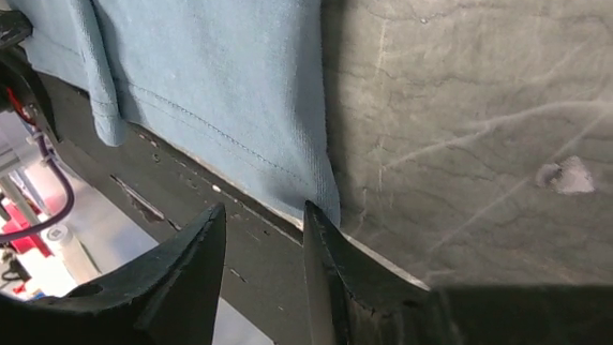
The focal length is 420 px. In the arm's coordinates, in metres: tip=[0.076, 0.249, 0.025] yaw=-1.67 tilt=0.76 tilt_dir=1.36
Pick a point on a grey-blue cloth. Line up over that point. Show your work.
Grey-blue cloth: pixel (178, 13)
Where the gripper would land: (280, 200)
Gap right in the picture ~ -0.046 m
Gap up in the picture ~ 0.056 m
Picture right, in the arm's axes = (cos(yaw), sin(yaw)) = (cos(-1.67), sin(-1.67)) = (-0.099, -0.995)
Picture up, in the arm's axes = (-sin(yaw), cos(yaw)) = (0.995, -0.099)
Move = gap right * picture right + gap up * picture up = -0.046 * (-0.099, -0.995) + 0.056 * (0.995, -0.099) = (0.060, 0.040) m
Goal = tip + move = (0.076, 0.249) + (0.060, 0.040) = (0.136, 0.289) m
Distance to move = sqrt(0.060**2 + 0.040**2) = 0.072 m
Already lined up (within 0.02 m)? 0.072 >= 0.02, so no
